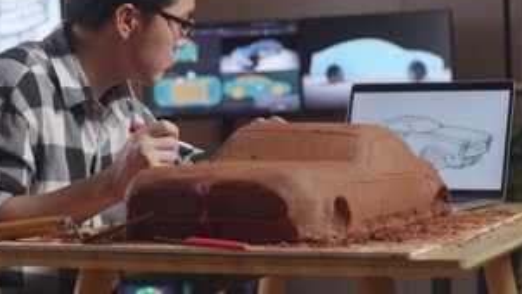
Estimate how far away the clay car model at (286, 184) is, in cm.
147.6
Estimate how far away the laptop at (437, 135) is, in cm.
254.1
